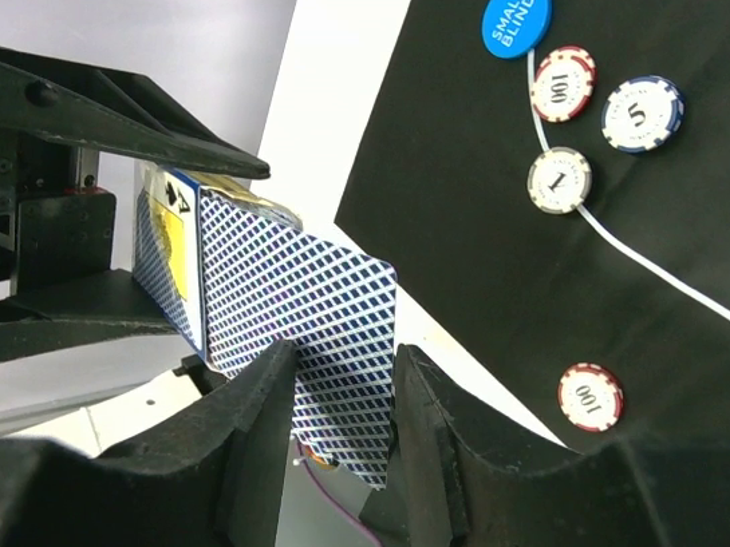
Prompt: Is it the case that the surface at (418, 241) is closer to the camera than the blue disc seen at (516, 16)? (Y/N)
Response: N

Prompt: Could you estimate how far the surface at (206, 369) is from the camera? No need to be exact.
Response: 44cm

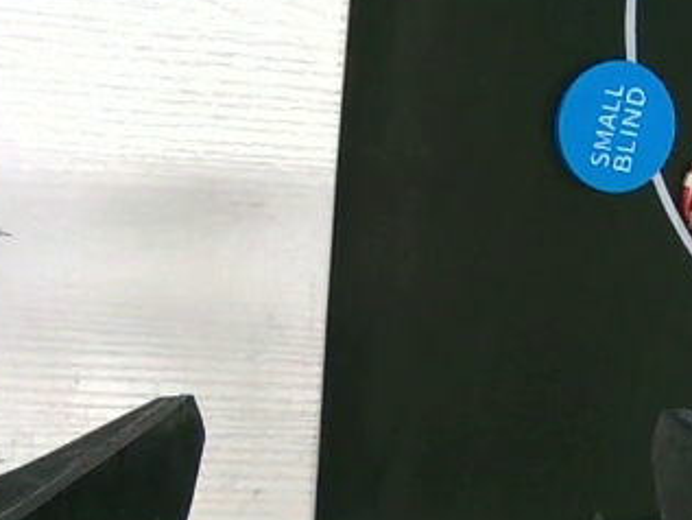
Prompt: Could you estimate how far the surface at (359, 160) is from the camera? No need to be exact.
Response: 32cm

